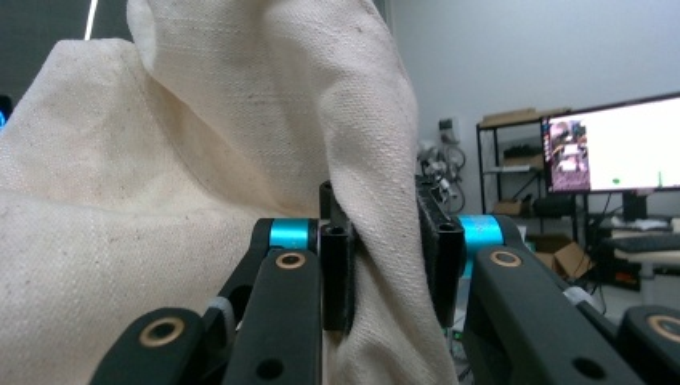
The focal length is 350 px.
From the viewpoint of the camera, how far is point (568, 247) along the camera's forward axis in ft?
7.855

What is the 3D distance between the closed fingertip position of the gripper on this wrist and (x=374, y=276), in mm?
30

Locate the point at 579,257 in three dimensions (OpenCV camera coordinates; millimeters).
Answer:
(1631, 448, 2355)

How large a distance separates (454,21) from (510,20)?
21.15 inches

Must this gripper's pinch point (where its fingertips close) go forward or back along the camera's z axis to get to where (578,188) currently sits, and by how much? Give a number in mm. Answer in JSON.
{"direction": "forward", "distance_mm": 1392}

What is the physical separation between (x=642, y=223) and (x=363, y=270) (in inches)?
68.77

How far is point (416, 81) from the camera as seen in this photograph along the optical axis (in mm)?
3722

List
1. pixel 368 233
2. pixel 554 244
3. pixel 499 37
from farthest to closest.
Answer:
pixel 499 37 → pixel 554 244 → pixel 368 233

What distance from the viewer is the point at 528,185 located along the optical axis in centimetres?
311.2

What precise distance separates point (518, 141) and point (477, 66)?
0.801 m

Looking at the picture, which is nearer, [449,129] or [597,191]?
[597,191]

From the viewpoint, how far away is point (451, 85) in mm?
3435

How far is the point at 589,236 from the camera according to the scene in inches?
93.95

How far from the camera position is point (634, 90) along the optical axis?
8.019 feet

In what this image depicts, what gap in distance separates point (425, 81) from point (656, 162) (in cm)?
256.1

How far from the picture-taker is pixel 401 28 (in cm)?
377.1

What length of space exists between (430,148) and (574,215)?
1.353 m

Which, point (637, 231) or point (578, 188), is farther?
point (578, 188)

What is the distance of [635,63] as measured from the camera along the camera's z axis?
2.426 meters

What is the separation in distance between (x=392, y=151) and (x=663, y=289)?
1.896m

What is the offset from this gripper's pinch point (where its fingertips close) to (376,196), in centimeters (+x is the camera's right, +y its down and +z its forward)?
(0.0, -0.5, -2.4)

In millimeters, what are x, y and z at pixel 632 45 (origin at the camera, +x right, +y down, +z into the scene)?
(2055, -1027, 2433)

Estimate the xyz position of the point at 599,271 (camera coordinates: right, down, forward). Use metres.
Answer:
(1.816, 0.563, 2.427)

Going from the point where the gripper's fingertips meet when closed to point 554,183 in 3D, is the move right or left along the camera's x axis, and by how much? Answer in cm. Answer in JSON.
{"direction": "right", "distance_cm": 95.7}

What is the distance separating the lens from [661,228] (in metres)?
1.301

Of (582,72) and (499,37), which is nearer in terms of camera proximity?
(582,72)

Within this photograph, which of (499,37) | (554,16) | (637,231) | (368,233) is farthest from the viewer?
(499,37)
